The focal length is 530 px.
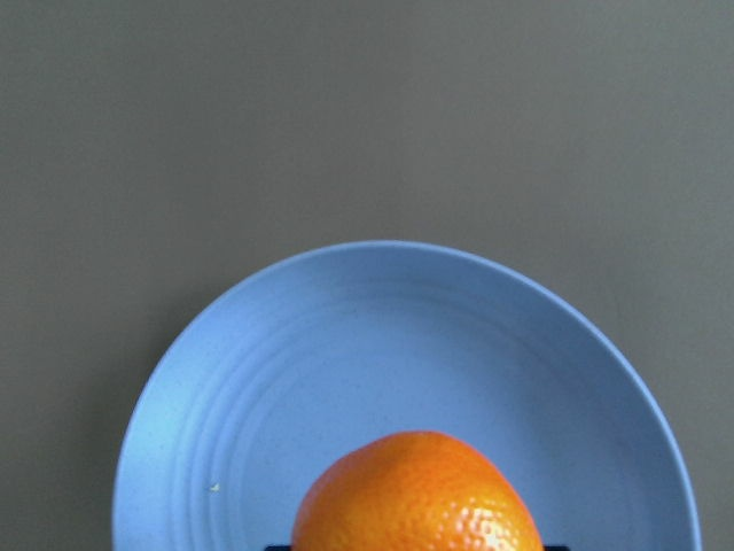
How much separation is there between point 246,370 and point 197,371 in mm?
21

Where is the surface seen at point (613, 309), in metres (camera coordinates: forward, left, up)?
(0.223, -0.103, -0.015)

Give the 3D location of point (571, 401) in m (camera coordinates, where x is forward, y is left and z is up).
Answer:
(0.210, -0.080, -0.050)

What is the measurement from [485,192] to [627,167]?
6.0 cm

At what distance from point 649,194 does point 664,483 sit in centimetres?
11.5

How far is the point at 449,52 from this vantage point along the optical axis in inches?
9.67

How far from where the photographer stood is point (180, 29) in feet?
0.90

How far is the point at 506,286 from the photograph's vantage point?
0.671 ft

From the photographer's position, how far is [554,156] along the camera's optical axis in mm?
233

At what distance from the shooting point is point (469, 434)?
0.23 metres

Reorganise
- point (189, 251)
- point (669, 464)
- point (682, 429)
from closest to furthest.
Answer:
point (669, 464) < point (682, 429) < point (189, 251)

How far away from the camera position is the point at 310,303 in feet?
0.76

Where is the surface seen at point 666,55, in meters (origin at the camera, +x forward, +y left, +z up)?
(0.228, -0.129, 0.094)

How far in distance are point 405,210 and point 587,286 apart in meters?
0.09

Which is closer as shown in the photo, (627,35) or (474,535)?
(474,535)

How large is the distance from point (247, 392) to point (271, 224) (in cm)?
7.9

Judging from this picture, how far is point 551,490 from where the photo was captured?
21.6 centimetres

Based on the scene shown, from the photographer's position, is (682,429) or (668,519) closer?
(668,519)

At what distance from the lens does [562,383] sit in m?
0.21

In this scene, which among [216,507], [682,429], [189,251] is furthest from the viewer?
[189,251]

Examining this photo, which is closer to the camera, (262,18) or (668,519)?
(668,519)

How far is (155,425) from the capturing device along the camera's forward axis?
0.753 ft

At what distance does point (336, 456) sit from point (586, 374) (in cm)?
11.1
